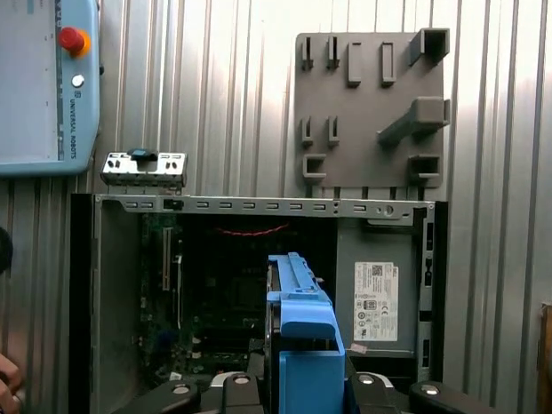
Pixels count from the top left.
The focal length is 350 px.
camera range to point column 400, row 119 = 15.9 inches
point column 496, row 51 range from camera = 19.7 inches
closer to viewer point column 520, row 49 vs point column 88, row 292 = point column 88, row 292
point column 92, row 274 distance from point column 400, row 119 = 14.4 inches
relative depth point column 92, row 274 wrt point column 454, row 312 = -6.2 inches
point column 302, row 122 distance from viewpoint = 18.9 inches
